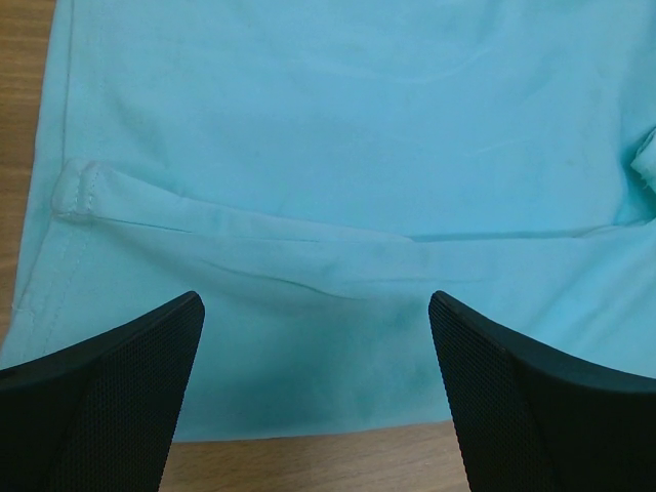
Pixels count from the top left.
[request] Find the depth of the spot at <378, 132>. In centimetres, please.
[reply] The distance between the lens and the spot at <378, 132> is 23.1 centimetres.
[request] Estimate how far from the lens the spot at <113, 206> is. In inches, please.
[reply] Looking through the camera, the spot at <113, 206> is about 7.3 inches away.
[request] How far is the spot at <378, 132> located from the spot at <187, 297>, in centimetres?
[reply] The straight-line distance between the spot at <378, 132> and the spot at <187, 297> is 14.7 centimetres.
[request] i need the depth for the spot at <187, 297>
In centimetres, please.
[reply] From the viewpoint of this photo, the spot at <187, 297> is 13.8 centimetres away.
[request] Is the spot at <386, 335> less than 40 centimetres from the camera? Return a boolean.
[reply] True
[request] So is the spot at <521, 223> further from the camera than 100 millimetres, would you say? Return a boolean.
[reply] True
